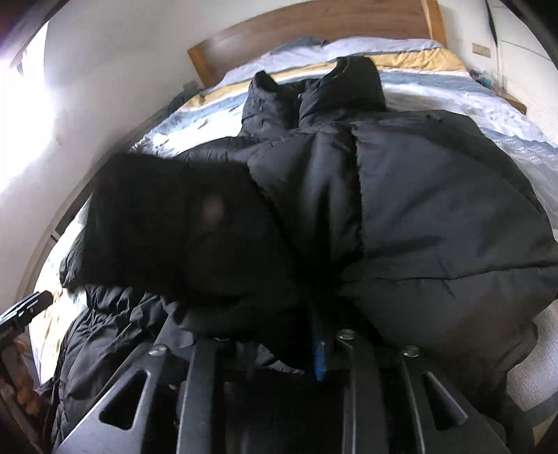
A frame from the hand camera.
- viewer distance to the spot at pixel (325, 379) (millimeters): 65
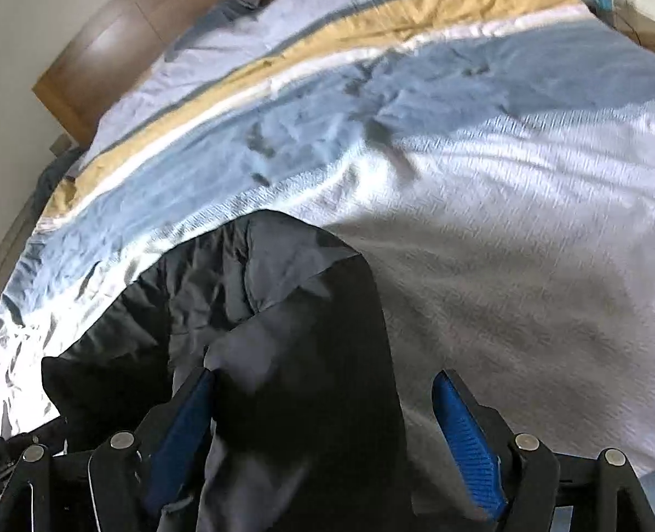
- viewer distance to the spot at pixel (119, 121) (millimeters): 847
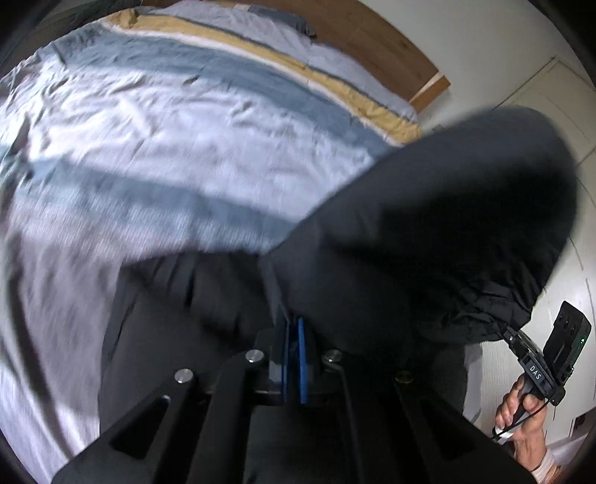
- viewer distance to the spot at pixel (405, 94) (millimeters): 1041
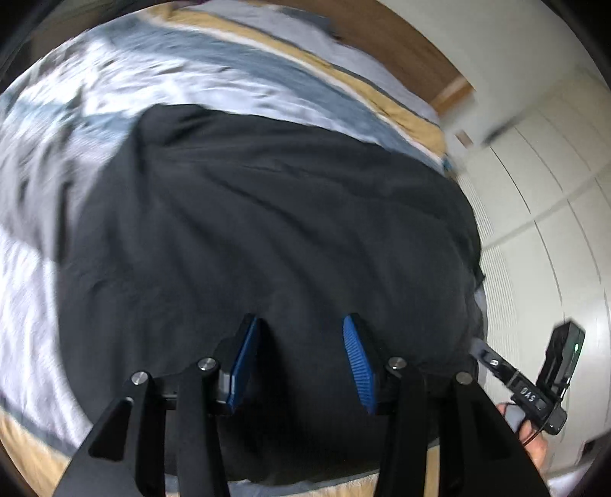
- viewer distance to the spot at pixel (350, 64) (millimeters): 797
